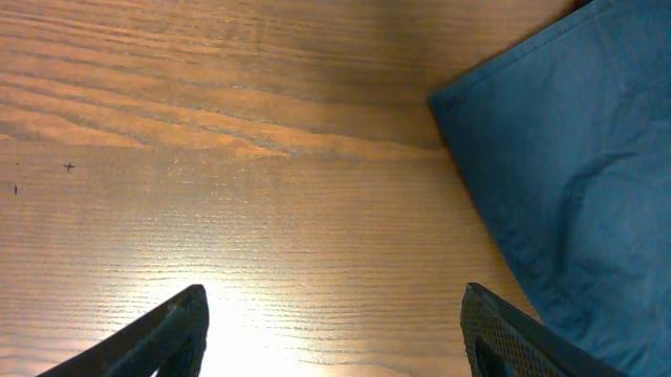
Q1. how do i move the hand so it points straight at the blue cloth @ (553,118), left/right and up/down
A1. 19.3 cm right, 0.2 cm up.

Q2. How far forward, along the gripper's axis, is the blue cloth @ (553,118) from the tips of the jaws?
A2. 22.5 cm.

